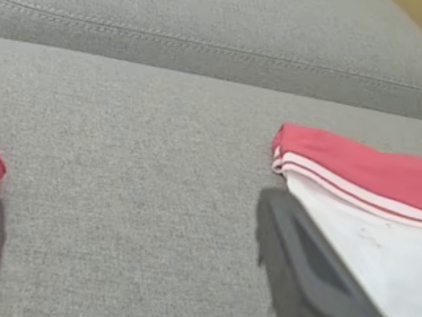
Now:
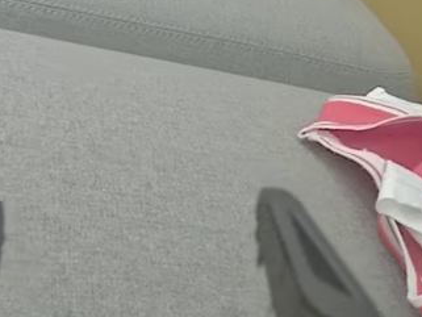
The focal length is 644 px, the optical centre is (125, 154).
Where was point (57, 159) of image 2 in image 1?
[125, 179]
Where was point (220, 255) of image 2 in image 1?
hidden
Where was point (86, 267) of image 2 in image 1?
[159, 287]
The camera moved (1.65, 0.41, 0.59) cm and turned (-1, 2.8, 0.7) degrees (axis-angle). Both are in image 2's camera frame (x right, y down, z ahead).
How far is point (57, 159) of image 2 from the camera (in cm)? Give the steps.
Match in image 1: (125, 179)
Lens distortion: small
Corrected for the turn = (125, 179) rotated by (1, -2.8, -0.7) degrees = (94, 168)
Disparity in x = 94 - 57 = 37 px
Pixels from centre = 94 - 125 = -31 px
Depth = (focal length * move right - pixels from centre * move ahead) / disparity = (644 * 1.65 - (-31) * 0.59) / 37 = (1062.6 - (-18.29)) / 37 = 1080.89 / 37 = 29.2 cm
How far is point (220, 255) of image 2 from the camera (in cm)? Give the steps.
Match in image 1: hidden, so can't triangulate
Depth by eye ≈ 27.1 cm
